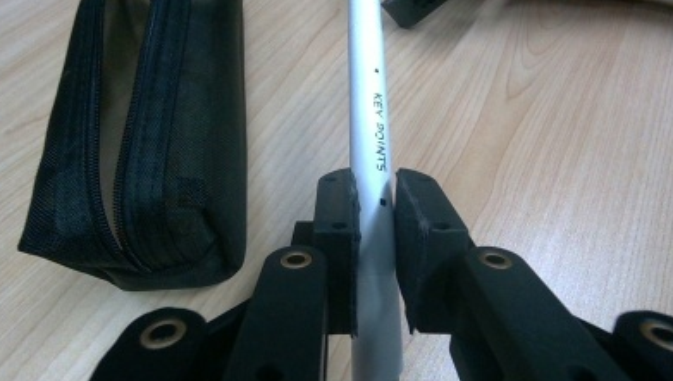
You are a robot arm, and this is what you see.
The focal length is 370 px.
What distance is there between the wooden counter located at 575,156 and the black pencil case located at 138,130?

20.6 centimetres

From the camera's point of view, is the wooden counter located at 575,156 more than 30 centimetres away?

No

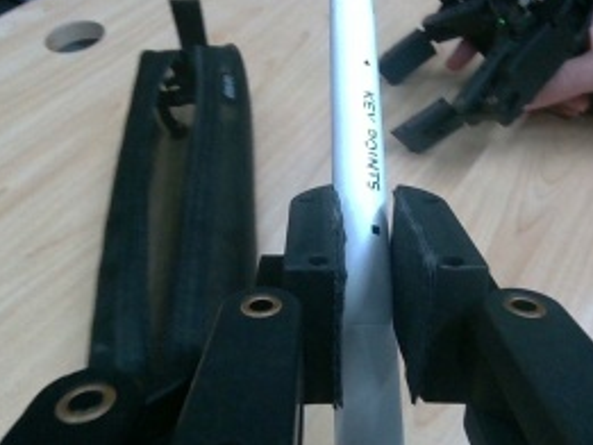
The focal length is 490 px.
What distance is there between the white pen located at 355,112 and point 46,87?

34.7 centimetres

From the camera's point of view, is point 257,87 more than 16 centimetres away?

Yes

